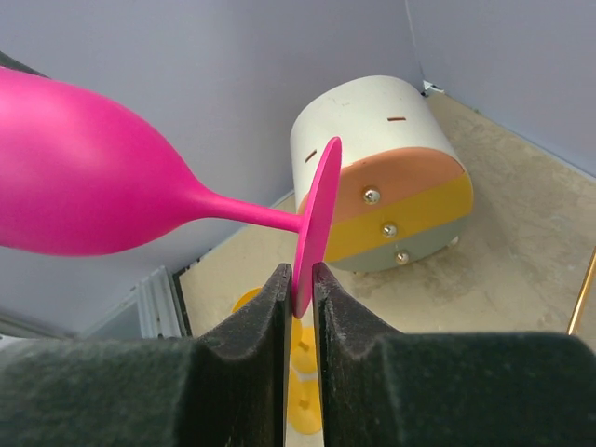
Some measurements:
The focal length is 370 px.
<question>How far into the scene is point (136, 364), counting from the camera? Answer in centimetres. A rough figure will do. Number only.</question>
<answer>3</answer>
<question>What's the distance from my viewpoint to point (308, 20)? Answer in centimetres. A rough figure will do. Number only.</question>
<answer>64</answer>
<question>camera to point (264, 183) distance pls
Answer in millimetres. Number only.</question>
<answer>823</answer>
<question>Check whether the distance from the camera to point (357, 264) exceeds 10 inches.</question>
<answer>Yes</answer>
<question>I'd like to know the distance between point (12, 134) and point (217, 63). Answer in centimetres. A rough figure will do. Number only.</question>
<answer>55</answer>
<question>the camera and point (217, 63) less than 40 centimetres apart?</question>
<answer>No</answer>
